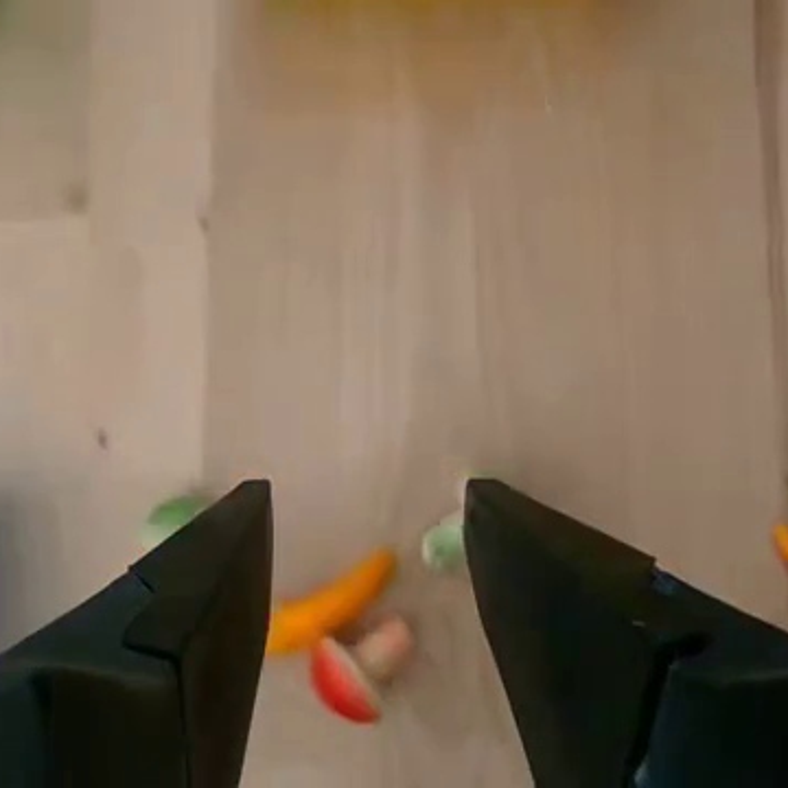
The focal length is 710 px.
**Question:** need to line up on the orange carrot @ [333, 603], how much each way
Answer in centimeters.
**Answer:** The move is 0.2cm to the left and 8.0cm down.

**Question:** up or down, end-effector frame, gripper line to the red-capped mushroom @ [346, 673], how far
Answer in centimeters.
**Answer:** 9.4cm down in the tool frame.

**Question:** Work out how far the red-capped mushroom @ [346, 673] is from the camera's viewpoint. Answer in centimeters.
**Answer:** Close to 21.2cm.

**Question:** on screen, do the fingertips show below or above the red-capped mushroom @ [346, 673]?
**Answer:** The fingertips appear above the red-capped mushroom @ [346, 673] in the photo.

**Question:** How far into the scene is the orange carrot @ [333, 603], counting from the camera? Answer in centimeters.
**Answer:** About 22.2cm from the camera.

